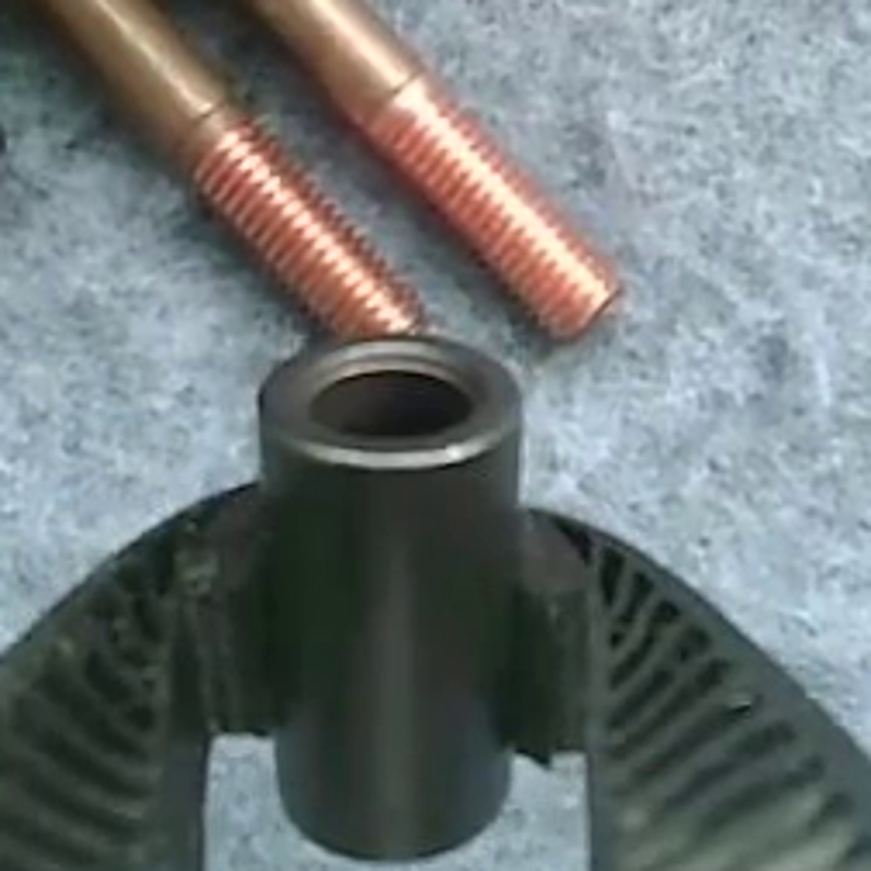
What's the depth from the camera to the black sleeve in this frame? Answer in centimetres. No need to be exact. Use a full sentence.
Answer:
Relative to the camera, the black sleeve sits at a depth of 11 centimetres.
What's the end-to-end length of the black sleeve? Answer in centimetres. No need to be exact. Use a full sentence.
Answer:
From one end to the other, the black sleeve is roughly 4 centimetres.
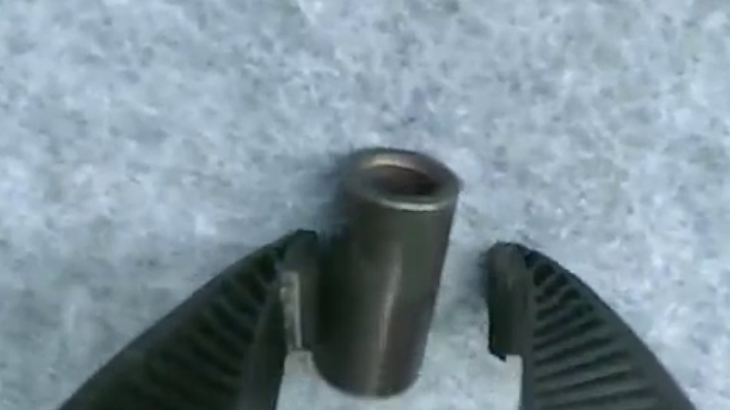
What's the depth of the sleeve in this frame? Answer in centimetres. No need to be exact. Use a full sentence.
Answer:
Relative to the camera, the sleeve sits at a depth of 10 centimetres.
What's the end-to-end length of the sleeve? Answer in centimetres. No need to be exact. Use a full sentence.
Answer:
From one end to the other, the sleeve is roughly 4 centimetres.
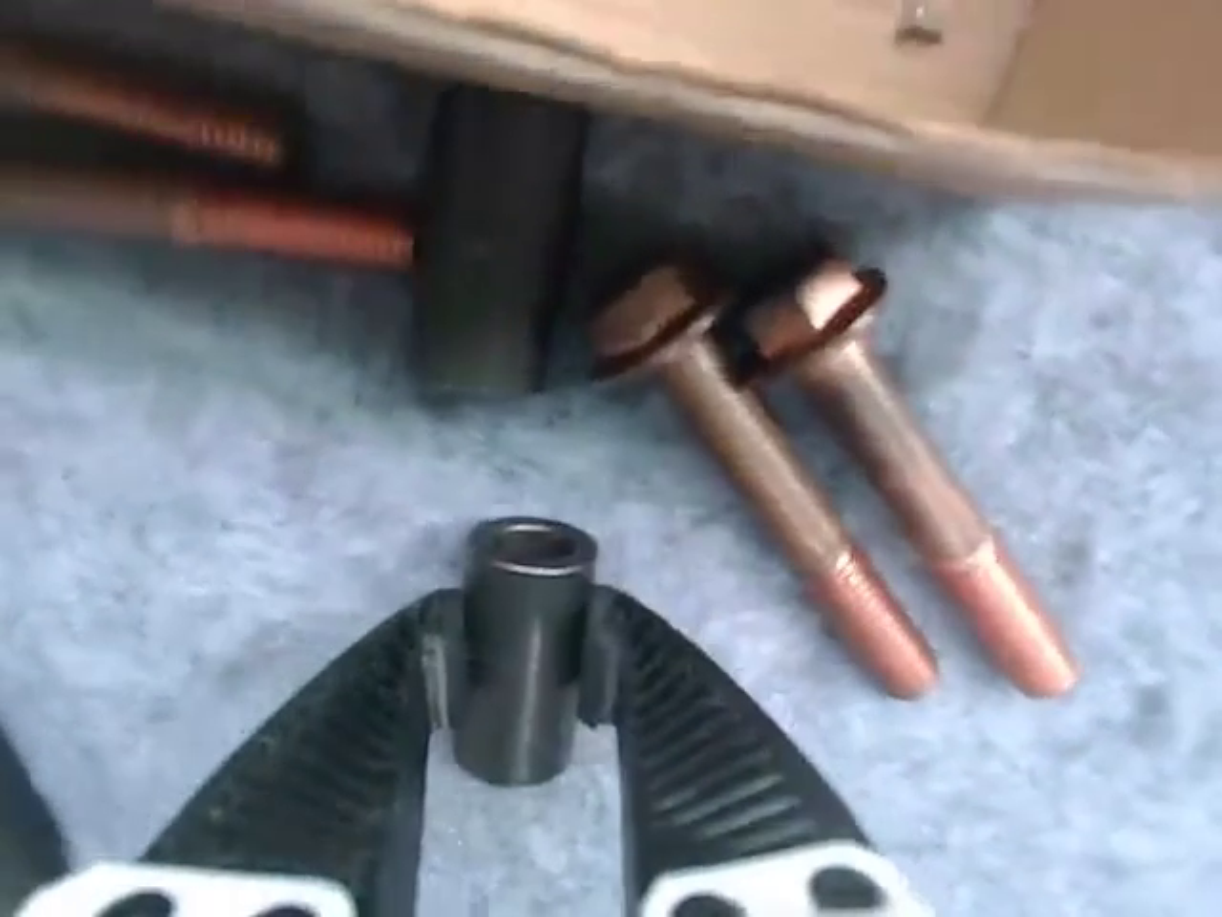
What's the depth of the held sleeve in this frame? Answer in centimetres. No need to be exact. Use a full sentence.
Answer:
Relative to the camera, the held sleeve sits at a depth of 11 centimetres.
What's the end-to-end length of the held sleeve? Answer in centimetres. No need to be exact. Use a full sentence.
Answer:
From one end to the other, the held sleeve is roughly 4 centimetres.
